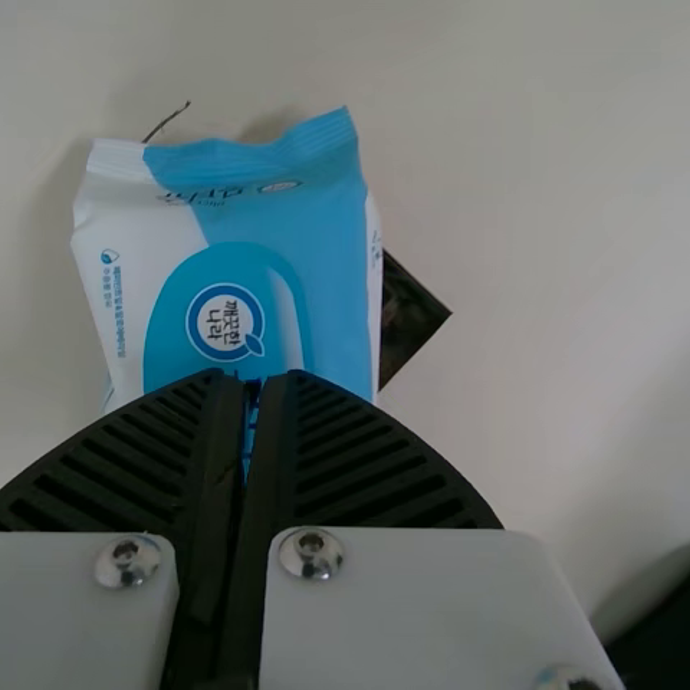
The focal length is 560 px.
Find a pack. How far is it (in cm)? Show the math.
Location: (250, 273)
Opposite edges: (84, 288), (381, 251)
Size in pixels = sqrt((381 - 84)**2 + (288 - 251)**2) = 299 px
Real size ~ 7.8 cm
Distance from the camera = focal length * real size / size in pixels = 560 * 7.8 / 299 = 14.6 cm
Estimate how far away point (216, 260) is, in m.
0.139
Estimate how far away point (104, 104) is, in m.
0.178
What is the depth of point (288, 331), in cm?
14.0
